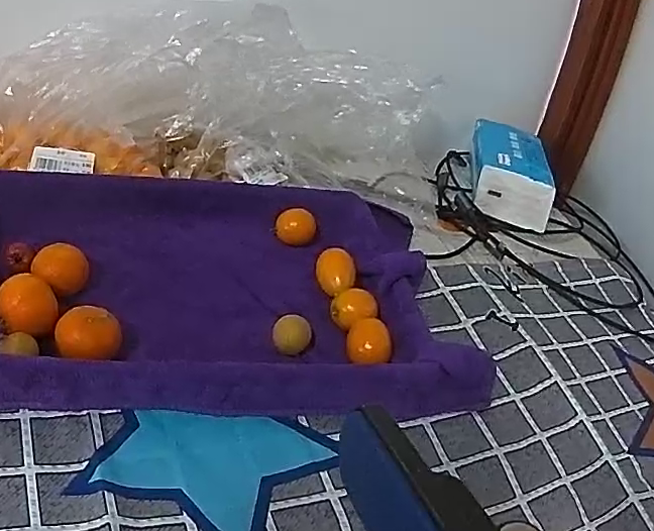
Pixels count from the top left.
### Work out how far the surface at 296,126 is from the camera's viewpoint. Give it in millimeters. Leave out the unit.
598

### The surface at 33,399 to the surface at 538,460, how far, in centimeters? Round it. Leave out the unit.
34

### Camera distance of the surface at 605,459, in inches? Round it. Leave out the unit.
16

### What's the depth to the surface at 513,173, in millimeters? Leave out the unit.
641

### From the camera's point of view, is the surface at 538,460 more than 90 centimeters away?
No.

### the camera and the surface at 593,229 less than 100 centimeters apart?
Yes.

